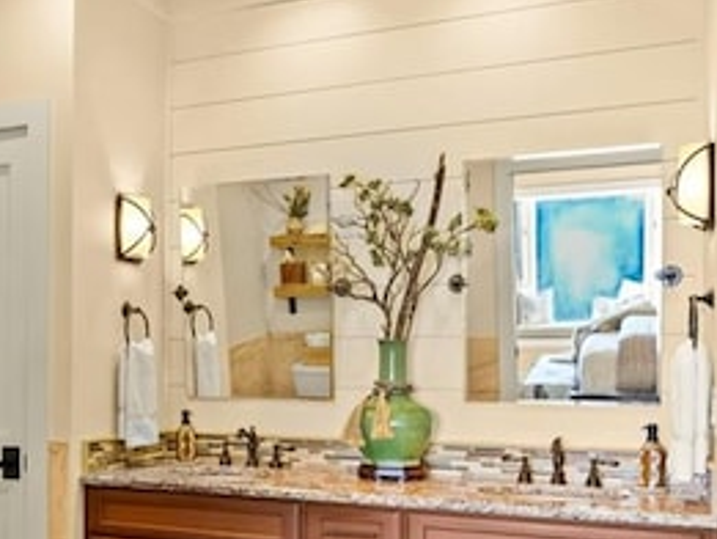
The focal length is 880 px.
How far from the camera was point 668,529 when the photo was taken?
2.42m

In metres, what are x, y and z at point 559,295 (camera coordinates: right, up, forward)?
(0.69, -0.10, 3.20)

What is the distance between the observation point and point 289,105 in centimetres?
362

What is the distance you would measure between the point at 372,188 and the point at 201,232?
0.75 meters

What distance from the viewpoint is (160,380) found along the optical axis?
141 inches

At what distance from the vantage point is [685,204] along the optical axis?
286 cm

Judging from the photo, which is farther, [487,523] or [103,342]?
[103,342]

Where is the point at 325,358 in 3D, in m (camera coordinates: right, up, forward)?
(-0.14, -0.36, 3.45)

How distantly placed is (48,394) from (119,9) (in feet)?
4.96

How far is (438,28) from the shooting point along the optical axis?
11.4 feet

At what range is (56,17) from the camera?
3.16 meters

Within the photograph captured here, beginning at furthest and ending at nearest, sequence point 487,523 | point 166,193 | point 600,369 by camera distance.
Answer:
point 166,193
point 600,369
point 487,523

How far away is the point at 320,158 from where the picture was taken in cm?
356

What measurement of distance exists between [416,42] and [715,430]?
1.78 meters

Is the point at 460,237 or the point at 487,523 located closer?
the point at 487,523

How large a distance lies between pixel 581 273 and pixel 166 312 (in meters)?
1.65

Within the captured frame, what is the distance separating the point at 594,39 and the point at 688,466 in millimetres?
1512

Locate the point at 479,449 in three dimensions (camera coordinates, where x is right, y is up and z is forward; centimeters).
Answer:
(43, -66, 321)

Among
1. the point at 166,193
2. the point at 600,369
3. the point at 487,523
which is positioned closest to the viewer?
the point at 487,523

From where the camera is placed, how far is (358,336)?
3.43 m

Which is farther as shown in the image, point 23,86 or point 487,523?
point 23,86

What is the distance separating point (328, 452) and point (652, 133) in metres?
1.61

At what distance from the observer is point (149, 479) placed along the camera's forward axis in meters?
2.97
